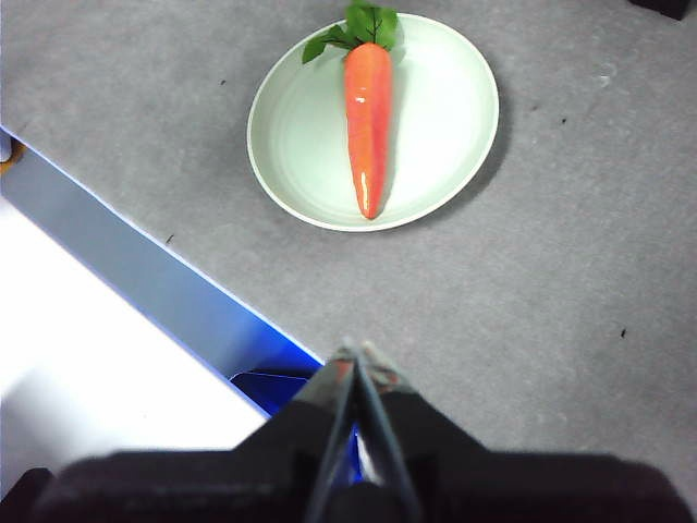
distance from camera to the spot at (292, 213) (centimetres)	37.1
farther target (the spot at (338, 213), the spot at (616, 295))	spot at (338, 213)
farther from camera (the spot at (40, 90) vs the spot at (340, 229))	spot at (40, 90)
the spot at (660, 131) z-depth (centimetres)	35.7
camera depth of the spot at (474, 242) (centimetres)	35.9
